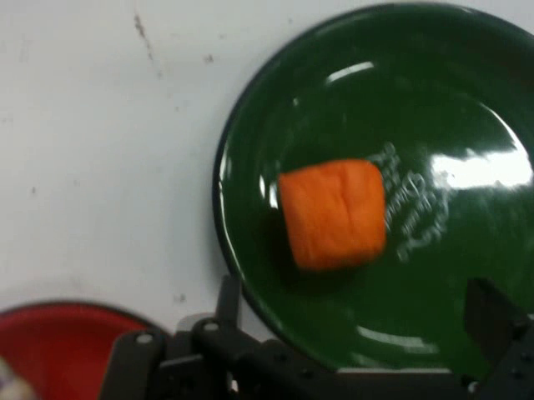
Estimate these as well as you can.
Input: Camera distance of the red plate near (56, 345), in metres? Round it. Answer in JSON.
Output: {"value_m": 0.29}
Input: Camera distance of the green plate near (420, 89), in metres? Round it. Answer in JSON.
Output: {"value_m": 0.32}
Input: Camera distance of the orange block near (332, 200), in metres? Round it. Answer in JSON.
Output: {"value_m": 0.26}
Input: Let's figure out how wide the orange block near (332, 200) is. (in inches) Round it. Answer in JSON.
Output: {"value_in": 2}
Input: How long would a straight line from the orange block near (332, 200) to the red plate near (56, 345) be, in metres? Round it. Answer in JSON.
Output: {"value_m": 0.18}
